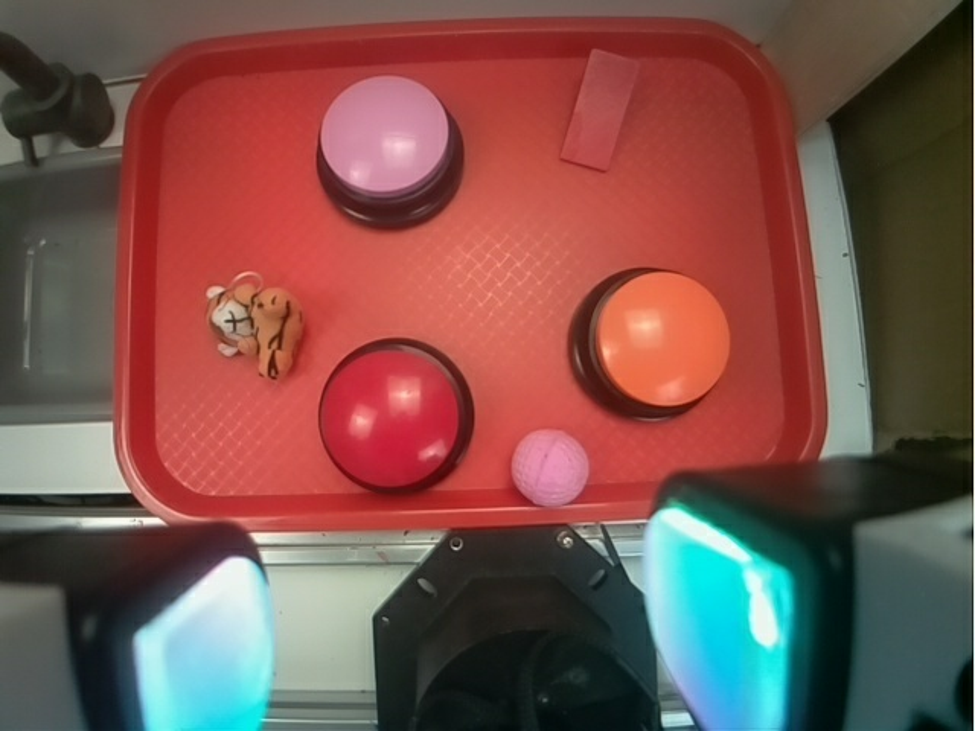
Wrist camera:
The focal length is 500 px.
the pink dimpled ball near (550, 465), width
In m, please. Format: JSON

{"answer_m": 0.041}

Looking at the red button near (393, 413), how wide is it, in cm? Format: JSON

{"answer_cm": 8.2}

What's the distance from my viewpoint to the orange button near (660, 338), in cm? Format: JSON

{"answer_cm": 26.1}

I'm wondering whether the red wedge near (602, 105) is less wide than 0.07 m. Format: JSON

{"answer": true}

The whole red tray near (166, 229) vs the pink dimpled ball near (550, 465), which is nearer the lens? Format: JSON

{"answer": "pink dimpled ball"}

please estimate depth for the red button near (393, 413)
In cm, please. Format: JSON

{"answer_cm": 25.5}

